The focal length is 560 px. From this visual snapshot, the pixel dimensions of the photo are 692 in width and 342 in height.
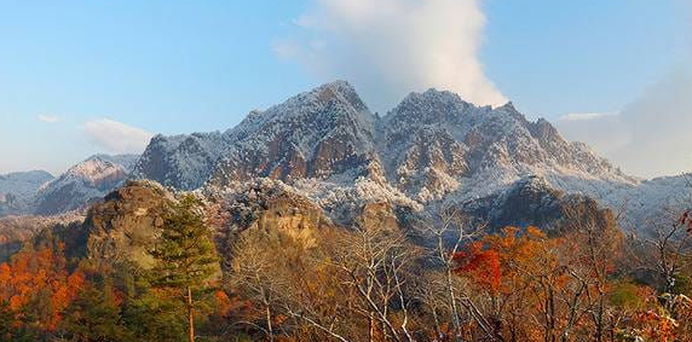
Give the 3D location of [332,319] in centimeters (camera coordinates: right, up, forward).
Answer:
(-55, -470, 1796)

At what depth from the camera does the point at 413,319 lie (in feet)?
88.8

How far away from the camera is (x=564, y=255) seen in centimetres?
2422

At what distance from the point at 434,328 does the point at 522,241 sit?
583 inches

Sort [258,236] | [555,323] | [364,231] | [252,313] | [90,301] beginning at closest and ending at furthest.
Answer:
1. [364,231]
2. [555,323]
3. [90,301]
4. [252,313]
5. [258,236]

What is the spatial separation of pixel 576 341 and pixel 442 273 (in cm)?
576

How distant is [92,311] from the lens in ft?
85.2

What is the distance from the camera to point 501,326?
2260cm

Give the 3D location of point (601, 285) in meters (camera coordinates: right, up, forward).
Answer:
(6.92, -3.19, 16.99)

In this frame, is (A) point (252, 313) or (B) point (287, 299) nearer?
(B) point (287, 299)

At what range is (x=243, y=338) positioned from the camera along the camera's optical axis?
27270mm

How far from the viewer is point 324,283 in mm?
28721

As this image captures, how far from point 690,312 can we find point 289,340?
20318mm

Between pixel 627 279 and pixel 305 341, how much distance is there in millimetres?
19482

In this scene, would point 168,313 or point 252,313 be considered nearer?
point 168,313

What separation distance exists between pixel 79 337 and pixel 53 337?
2.87m

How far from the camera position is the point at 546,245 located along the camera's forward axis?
26838 mm

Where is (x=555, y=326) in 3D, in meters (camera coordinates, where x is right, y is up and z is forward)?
(7.48, -5.73, 22.24)

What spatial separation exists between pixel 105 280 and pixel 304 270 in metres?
23.4

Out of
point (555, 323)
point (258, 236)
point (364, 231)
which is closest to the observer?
point (364, 231)

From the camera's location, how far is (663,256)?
52.1 feet

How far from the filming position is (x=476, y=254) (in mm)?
34475

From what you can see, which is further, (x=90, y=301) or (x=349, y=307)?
(x=90, y=301)
